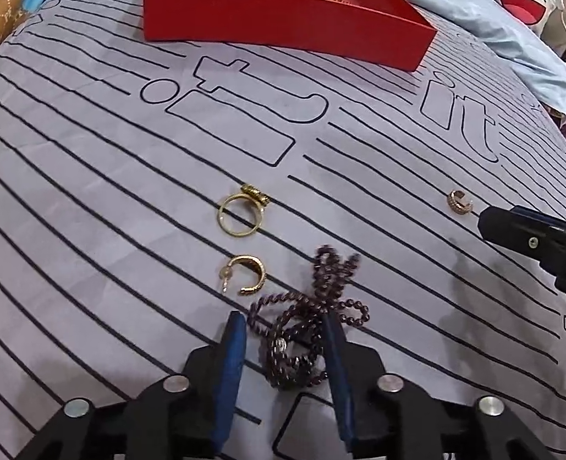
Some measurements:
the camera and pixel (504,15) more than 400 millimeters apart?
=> Yes
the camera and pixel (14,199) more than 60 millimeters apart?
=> Yes
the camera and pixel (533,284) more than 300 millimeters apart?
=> No
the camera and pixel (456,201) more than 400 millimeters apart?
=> No
